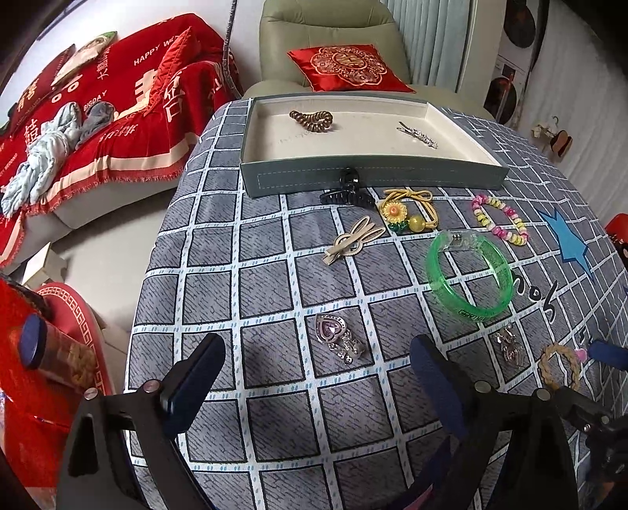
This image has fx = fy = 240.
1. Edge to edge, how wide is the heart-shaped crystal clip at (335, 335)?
0.6 in
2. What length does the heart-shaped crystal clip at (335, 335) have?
1.3 in
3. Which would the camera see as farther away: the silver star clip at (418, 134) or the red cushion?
the red cushion
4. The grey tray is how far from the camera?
7.7 in
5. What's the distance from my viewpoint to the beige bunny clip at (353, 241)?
6.8 in
